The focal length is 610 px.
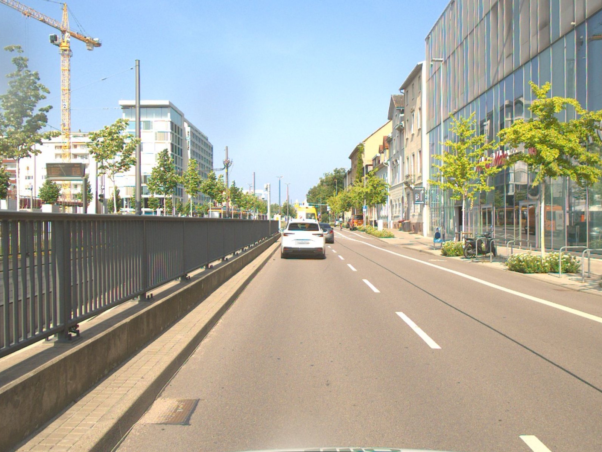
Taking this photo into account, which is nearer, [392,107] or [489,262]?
[489,262]

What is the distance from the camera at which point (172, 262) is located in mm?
8968

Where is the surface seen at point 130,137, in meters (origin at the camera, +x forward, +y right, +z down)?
(29.53, -8.20, -4.05)

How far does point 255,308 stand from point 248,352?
3.60 meters

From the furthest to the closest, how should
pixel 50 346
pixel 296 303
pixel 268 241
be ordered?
pixel 268 241
pixel 296 303
pixel 50 346

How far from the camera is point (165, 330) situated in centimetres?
753

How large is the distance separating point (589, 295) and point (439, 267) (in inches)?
318

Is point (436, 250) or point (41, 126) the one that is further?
point (436, 250)

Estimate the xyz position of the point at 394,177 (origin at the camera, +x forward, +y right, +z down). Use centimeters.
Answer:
(7534, 1169, -575)

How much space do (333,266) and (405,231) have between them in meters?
42.8

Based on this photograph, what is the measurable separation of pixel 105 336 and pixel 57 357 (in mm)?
939

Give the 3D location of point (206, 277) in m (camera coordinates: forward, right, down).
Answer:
(10.90, -1.68, 0.87)

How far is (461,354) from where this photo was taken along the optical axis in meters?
6.94

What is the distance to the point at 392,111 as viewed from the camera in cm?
7553

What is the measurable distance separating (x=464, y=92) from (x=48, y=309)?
41515mm

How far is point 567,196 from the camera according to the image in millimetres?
26161

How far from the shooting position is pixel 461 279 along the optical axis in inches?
653

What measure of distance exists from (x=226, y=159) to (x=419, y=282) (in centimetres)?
6080

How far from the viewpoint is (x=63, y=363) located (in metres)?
4.39

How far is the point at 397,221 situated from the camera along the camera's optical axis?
7265 centimetres

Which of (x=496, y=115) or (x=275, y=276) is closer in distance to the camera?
(x=275, y=276)

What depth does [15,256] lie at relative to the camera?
4.12 m

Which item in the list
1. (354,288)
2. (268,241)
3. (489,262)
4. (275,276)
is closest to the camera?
(354,288)
